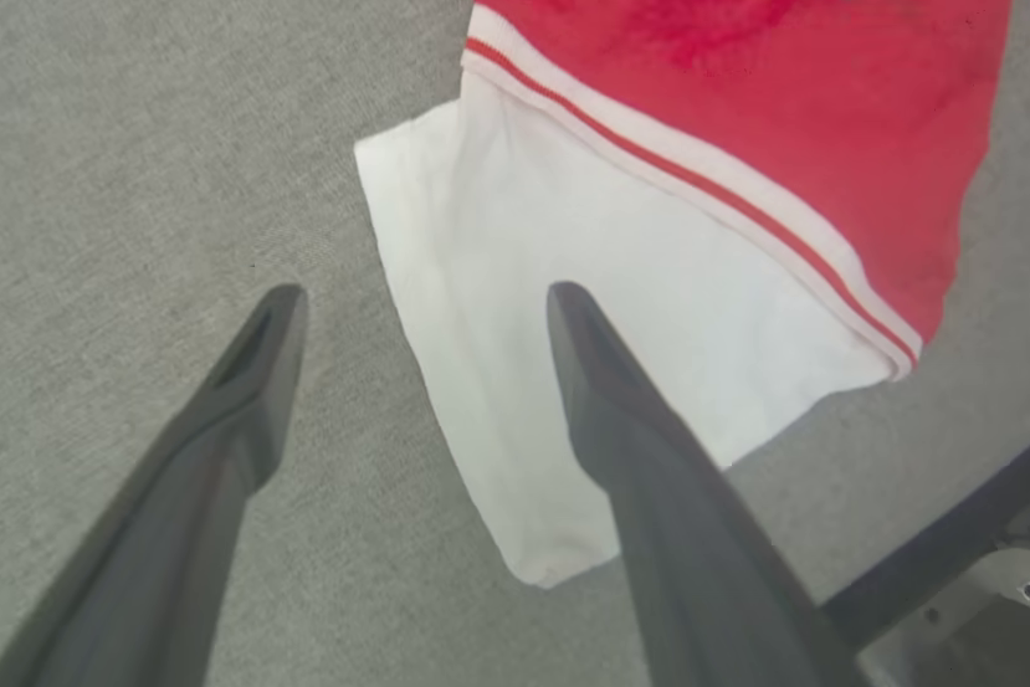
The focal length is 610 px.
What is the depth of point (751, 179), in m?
0.171
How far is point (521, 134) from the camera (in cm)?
18.3
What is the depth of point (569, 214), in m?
0.183
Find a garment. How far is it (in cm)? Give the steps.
Position in the image: (705, 144)
Edges: (464, 67), (955, 257)
Apparent span = √((955 - 464)² + (257 - 67)²) = 526 px
True span ≈ 15.3 cm
Distance = focal length · true span / apparent span = 610 · 15.3 / 526 = 17.7 cm
